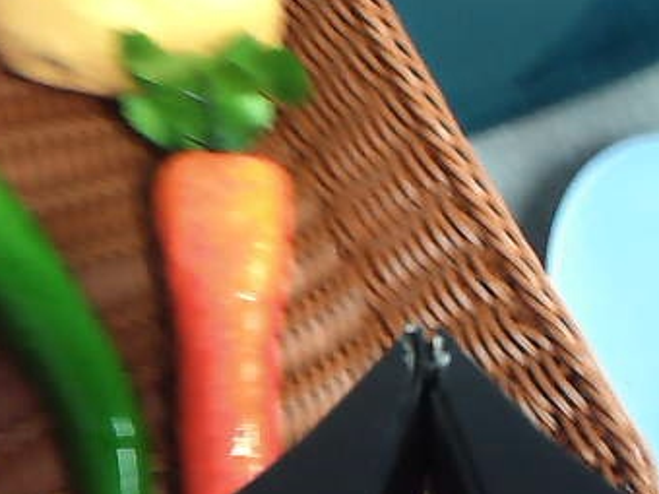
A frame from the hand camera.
The carrot @ (227, 299) sits on which side of the fingers, left or right? left
What's the camera depth reading for the carrot @ (227, 299)? 25.9 cm
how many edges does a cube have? twelve
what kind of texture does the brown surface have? a woven, wicker-like texture
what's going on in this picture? a dark gripper is reaching over a brown wicker surface with some toy-looking vegetables on it, and a light blue object sits off to the right.
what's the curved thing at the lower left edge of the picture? a shiny green pepper or similar vegetable
